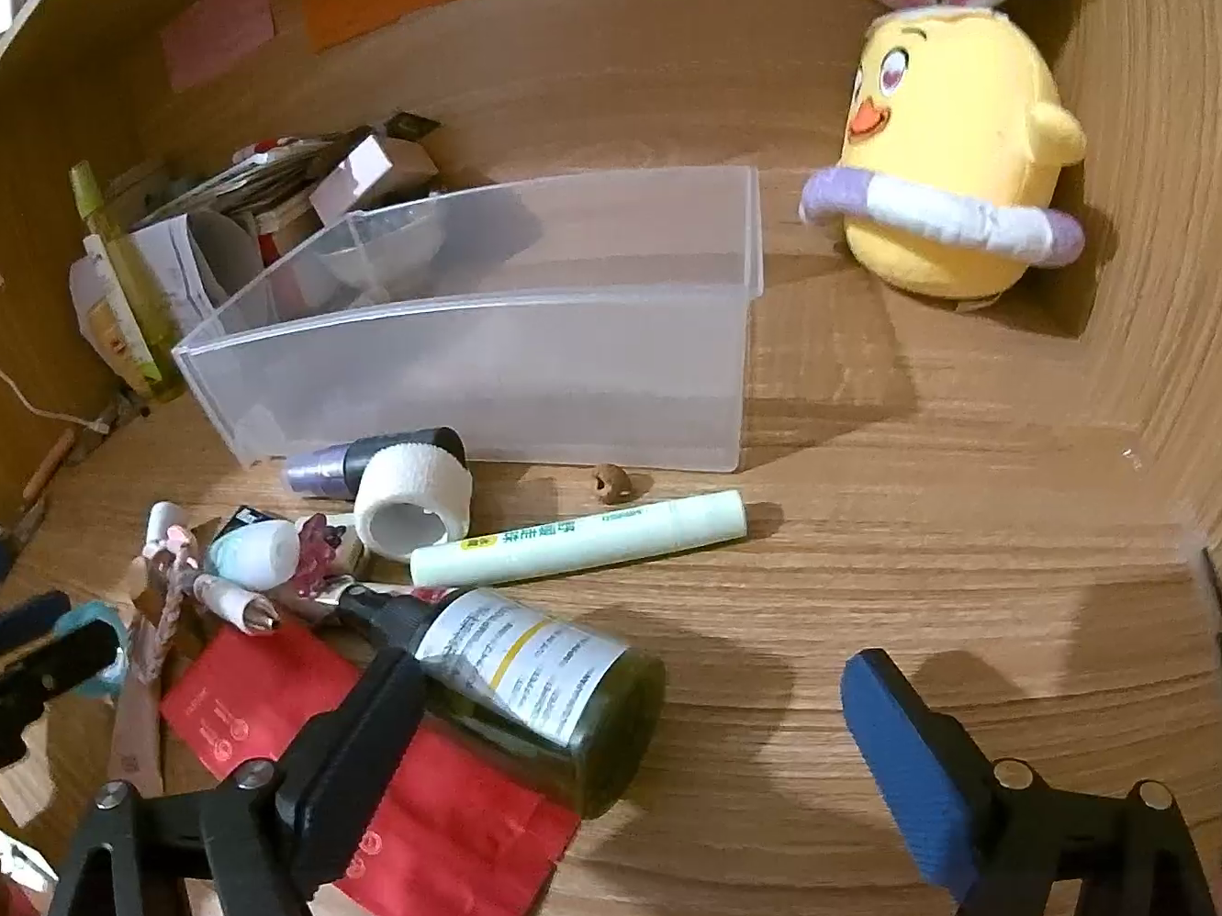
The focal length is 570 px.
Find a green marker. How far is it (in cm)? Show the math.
Pixel: (585, 539)
Endpoints: (409, 576), (746, 513)
Apparent span = sqrt((746 - 409)^2 + (576 - 513)^2) = 343 px
Actual span: about 10.9 cm
Depth = focal length * actual span / apparent span = 570 * 10.9 / 343 = 18.1 cm
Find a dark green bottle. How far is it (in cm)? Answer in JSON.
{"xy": [540, 685], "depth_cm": 11.0}
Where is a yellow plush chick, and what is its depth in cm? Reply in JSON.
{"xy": [953, 163], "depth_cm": 19.5}
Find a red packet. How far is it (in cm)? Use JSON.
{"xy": [444, 832], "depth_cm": 11.7}
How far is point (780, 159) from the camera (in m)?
0.341
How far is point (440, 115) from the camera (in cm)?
34.2
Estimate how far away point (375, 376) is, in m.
0.195
